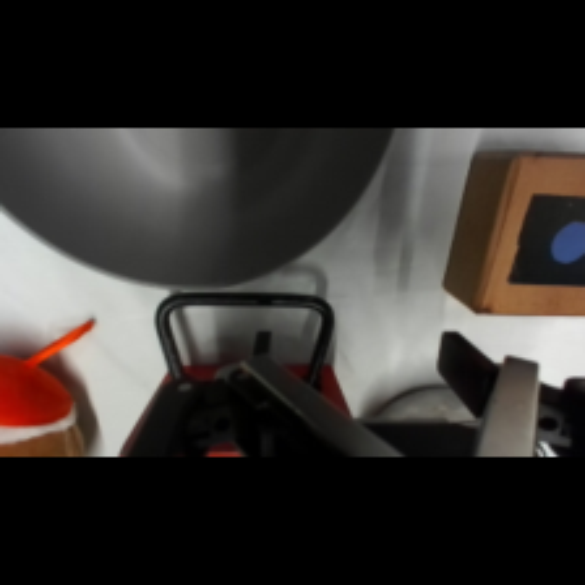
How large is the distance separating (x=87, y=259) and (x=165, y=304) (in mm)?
50

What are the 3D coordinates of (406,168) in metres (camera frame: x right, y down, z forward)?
(0.068, -0.077, 0.190)

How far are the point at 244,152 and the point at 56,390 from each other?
19.0 centimetres

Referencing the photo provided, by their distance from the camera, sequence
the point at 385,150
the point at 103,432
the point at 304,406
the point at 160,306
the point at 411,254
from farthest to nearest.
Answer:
the point at 103,432 → the point at 411,254 → the point at 160,306 → the point at 385,150 → the point at 304,406

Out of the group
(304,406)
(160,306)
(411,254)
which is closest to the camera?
(304,406)

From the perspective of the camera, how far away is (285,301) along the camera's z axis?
188mm

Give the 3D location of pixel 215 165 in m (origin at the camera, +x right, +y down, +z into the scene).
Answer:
(-0.044, -0.075, 0.180)

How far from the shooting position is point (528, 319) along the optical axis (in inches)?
9.21

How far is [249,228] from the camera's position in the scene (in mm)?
169

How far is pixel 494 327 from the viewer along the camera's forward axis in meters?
0.234

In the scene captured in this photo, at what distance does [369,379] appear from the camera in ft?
0.800

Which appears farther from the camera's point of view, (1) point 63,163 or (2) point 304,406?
(1) point 63,163

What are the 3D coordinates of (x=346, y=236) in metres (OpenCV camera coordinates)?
(0.034, -0.039, 0.202)

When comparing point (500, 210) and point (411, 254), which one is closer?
point (500, 210)

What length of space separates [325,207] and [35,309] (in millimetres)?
198

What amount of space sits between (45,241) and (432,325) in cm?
23.0

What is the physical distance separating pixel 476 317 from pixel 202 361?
202 mm

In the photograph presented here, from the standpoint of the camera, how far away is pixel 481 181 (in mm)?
180

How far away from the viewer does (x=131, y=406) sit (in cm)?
23.8

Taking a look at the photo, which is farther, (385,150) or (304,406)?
(385,150)

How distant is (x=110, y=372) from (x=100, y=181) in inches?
5.28

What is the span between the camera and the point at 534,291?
0.182 meters

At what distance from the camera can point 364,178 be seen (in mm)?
133
